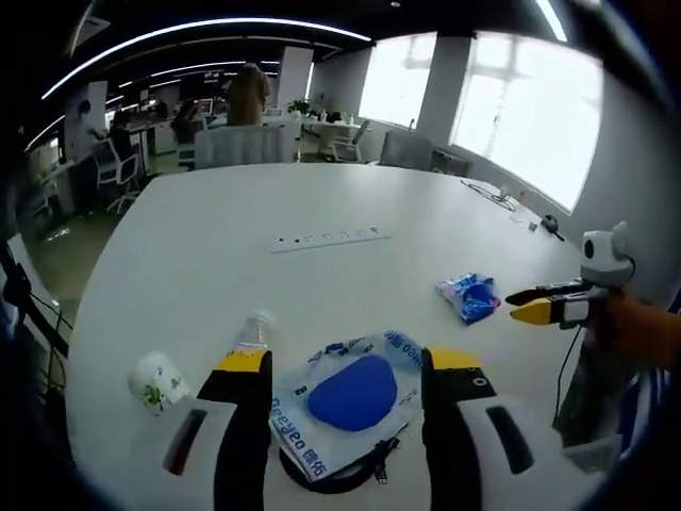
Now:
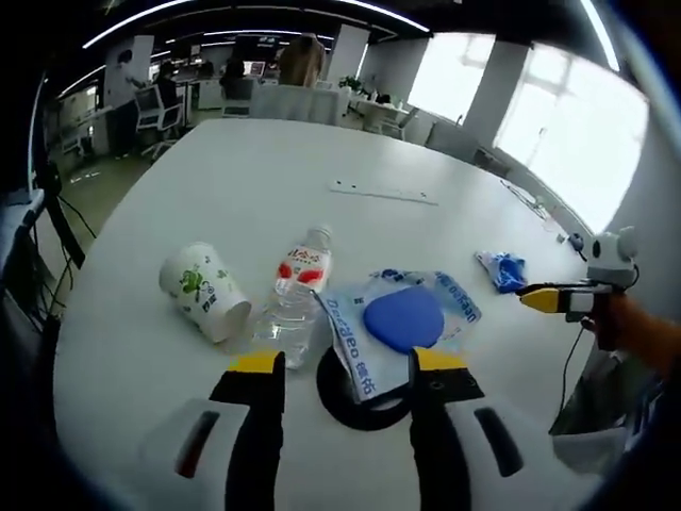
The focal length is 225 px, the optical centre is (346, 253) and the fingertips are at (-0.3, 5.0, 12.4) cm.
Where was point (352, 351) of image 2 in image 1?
[297, 444]
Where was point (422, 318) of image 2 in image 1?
[373, 389]
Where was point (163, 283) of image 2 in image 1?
[132, 390]
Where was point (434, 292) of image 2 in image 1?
[385, 356]
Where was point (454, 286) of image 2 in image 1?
[408, 344]
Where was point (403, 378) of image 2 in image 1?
[355, 454]
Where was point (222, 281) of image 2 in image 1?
[176, 391]
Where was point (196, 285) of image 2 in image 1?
[157, 398]
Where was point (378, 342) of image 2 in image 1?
[325, 425]
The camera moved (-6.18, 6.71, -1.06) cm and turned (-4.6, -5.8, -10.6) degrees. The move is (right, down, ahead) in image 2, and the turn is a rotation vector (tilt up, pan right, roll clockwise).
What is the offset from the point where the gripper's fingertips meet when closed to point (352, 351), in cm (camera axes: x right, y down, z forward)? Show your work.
Same point in image 1: (297, 444)
Lens distortion: too large to triangulate
Estimated depth: about 17.1 cm
Right of the camera: about 0.5 cm
Down from the camera: about 8.0 cm
Offset = (right, down, depth) - fingertips = (0.5, 8.0, 17.1) - (-0.3, 5.0, 12.4) = (0.8, 3.0, 4.7) cm
If I closed now, would that point be between the fingertips? no
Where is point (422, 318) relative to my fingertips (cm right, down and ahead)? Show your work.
Same point in image 1: (373, 389)
Lens distortion: too large to triangulate
Estimated depth: about 23.5 cm
Right of the camera: about 8.6 cm
Down from the camera: about 7.4 cm
Offset = (right, down, depth) - fingertips = (8.6, 7.4, 23.5) - (-0.3, 5.0, 12.4) = (8.9, 2.4, 11.1) cm
If I closed now, would that point be between the fingertips? no
